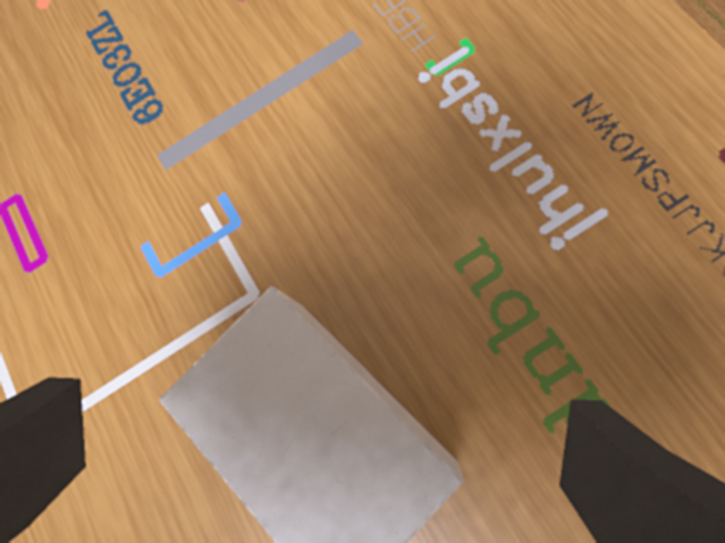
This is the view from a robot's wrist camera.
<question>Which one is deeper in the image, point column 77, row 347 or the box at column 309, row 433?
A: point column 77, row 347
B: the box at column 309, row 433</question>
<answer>A</answer>
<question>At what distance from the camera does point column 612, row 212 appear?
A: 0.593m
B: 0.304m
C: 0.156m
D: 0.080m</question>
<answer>C</answer>
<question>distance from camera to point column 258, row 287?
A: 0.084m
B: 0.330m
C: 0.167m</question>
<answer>C</answer>
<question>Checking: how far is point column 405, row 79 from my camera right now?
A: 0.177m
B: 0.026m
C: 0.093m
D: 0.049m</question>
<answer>A</answer>
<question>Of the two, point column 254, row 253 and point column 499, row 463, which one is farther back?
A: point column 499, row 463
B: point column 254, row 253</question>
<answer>B</answer>
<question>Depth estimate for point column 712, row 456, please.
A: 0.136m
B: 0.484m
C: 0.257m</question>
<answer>A</answer>
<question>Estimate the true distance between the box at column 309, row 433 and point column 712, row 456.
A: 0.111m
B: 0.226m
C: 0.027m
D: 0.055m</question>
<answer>A</answer>
